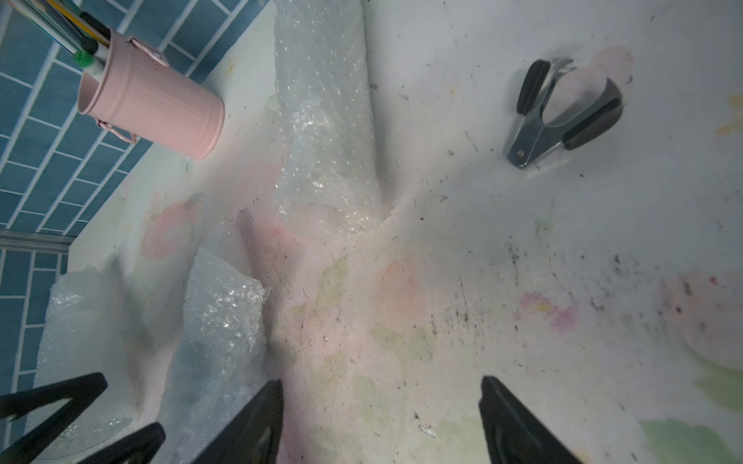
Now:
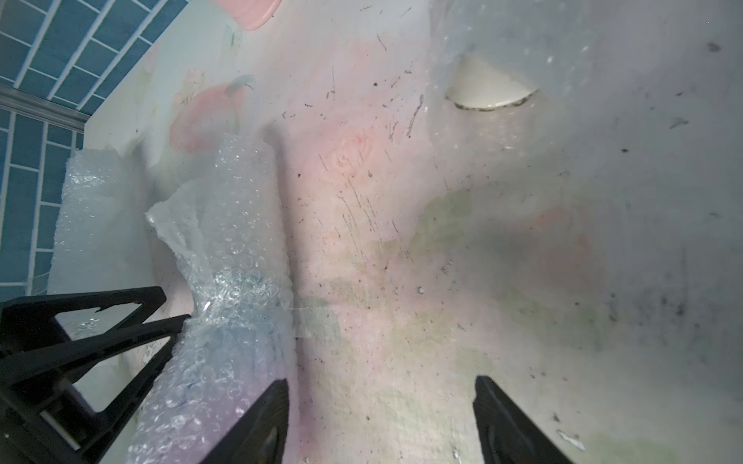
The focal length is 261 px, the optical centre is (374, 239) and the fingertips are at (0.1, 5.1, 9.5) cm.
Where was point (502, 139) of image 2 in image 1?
[357, 221]
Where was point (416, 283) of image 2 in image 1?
[322, 334]
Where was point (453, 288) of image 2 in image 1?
[345, 332]
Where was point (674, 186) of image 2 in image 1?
[449, 237]
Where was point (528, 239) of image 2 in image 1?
[382, 286]
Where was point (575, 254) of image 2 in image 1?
[408, 292]
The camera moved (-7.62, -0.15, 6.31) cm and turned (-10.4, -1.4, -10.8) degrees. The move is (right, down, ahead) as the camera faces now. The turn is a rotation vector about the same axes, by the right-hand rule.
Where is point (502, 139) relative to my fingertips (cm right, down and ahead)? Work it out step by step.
Same point in image 1: (357, 221)
Lens distortion: small
Corrected for the turn = (357, 221) rotated by (10.4, 1.4, 10.8) degrees = (371, 170)
Parallax in x = 371 - 502 = -131 px
Pixels from centre = 371 - 374 = -3 px
Depth = (focal length * move right - pixels from centre * move ahead) / parallax = (261 * (-7.62) - (-3) * 6.31) / (-131) = (-1988.82 - (-18.93)) / (-131) = -1969.89 / (-131) = 15.0 cm
Right of the camera ~ 7.4 cm
Down from the camera ~ -5.4 cm
Offset = (right, down, depth) - fingertips = (7.4, -5.4, 15.0) - (0.1, 5.1, 9.5) = (7.3, -10.5, 5.5) cm
Is that point where the fingertips would close? no
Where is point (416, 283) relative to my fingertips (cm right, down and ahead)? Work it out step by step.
Same point in image 1: (322, 334)
Lens distortion: small
Corrected for the turn = (322, 334) rotated by (10.4, 1.4, 10.8) degrees = (319, 273)
Parallax in x = 319 - 416 = -97 px
Pixels from centre = 319 - 374 = -55 px
Depth = (focal length * move right - pixels from centre * move ahead) / parallax = (261 * (-7.62) - (-55) * 6.31) / (-97) = (-1988.82 - (-347.05)) / (-97) = -1641.77 / (-97) = 16.9 cm
Right of the camera ~ 2.7 cm
Down from the camera ~ 2.6 cm
Offset = (right, down, depth) - fingertips = (2.7, 2.6, 16.9) - (0.1, 5.1, 9.5) = (2.6, -2.5, 7.4) cm
Is that point where the fingertips would close? no
